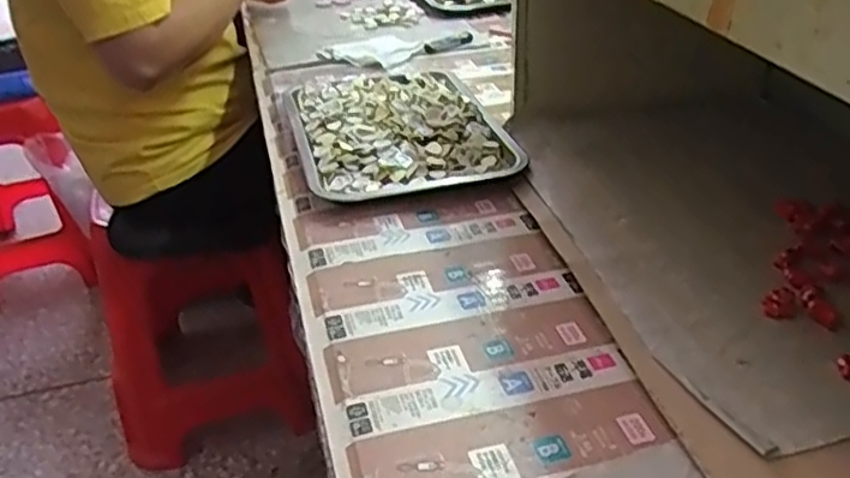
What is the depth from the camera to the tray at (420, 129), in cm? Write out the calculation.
Edges: (307, 185), (523, 150)
Physical size parallel to the image plane ≈ 23.4 cm
Apparent size = √((523 − 307)² + (185 − 150)²) = 219 px
Focal length ≈ 760 px
Distance from the camera = focal length × physical size / apparent size = 760 × 23.4 / 219 = 81.2 cm
